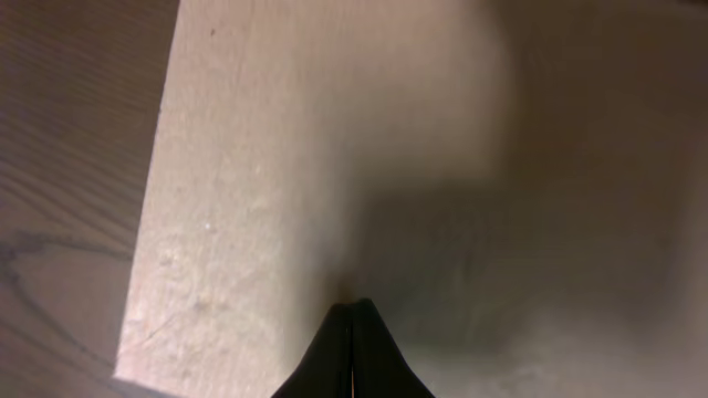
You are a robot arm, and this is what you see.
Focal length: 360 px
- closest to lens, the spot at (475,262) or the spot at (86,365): the spot at (475,262)
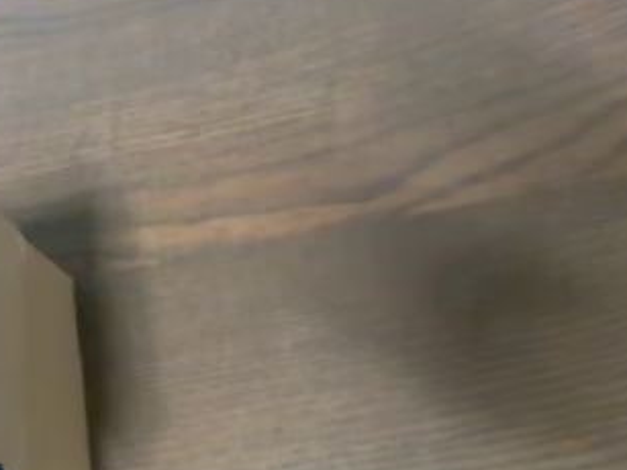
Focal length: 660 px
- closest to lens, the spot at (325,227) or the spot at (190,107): the spot at (325,227)
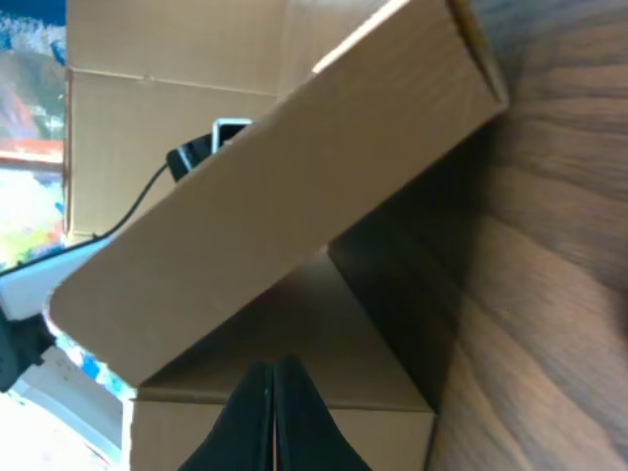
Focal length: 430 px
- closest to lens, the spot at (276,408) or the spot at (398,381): the spot at (276,408)
